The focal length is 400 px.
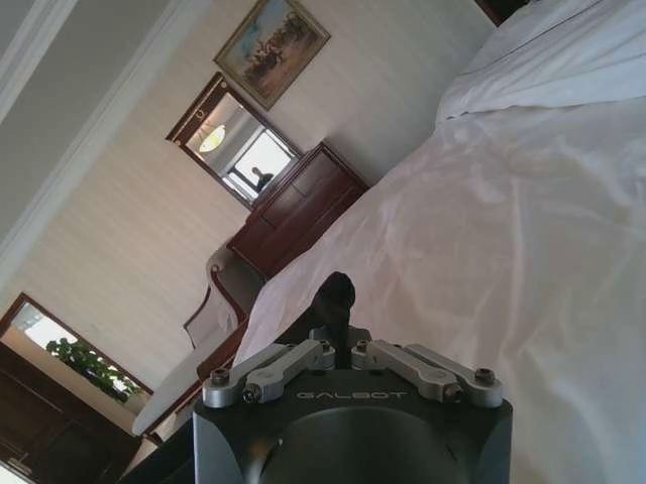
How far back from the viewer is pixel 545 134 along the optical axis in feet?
2.19

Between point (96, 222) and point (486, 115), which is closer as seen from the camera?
point (486, 115)

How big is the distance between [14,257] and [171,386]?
6.513 ft

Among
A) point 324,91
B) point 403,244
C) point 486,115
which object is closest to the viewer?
point 403,244

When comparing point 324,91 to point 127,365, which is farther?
point 127,365

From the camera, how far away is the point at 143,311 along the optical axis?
157.05 inches

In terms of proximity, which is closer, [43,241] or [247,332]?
[247,332]

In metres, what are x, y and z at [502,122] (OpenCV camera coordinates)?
(0.410, -0.275, 0.878)

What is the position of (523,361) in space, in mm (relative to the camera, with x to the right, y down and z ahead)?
(187, 107, 360)

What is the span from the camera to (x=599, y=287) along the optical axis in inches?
13.89

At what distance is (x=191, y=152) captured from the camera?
134.14 inches

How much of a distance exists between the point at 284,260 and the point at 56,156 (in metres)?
2.17

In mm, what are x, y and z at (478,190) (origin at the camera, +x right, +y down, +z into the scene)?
(286, -99, 703)

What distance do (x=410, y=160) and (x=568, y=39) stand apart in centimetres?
76.7

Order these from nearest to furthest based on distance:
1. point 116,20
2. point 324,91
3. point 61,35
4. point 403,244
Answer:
point 403,244 < point 61,35 < point 116,20 < point 324,91

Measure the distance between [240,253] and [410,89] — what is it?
1.92 meters

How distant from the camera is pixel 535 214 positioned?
1.709ft

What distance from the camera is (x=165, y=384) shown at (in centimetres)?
385.7

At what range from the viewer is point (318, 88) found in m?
3.24

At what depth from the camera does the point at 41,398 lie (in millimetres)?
4234

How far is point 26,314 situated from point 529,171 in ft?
16.25

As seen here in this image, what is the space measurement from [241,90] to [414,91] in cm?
141.7

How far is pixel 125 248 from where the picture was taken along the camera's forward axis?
379.4 centimetres
